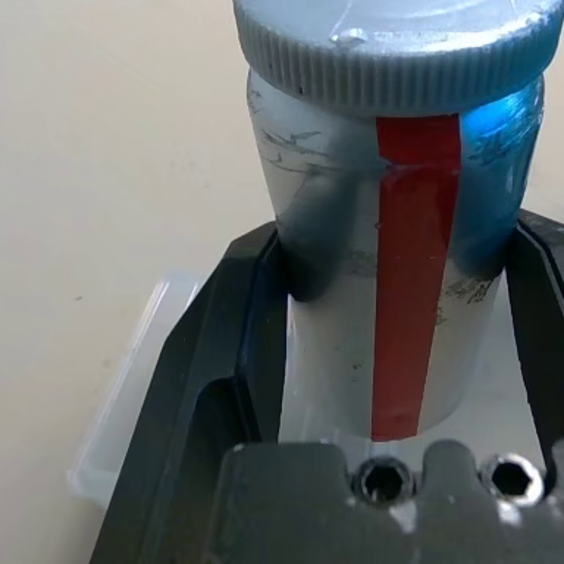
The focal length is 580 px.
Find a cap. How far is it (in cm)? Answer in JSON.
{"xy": [397, 12], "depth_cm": 7.8}
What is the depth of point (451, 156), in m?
0.08
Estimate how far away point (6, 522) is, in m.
0.21
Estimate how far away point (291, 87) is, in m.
0.08
